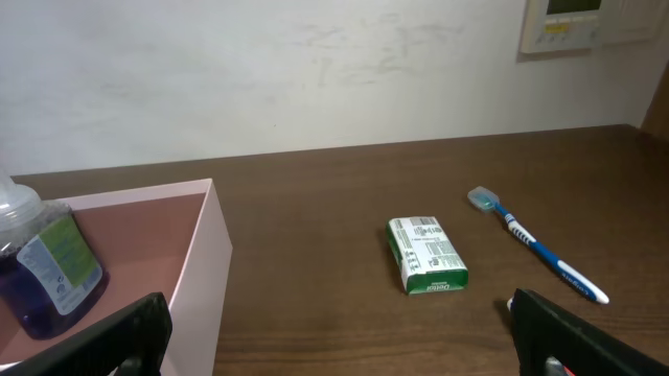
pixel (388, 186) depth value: 0.493 meters
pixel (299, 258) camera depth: 0.370 meters
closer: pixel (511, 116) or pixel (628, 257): pixel (628, 257)
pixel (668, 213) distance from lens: 0.390 meters
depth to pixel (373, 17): 0.531 meters
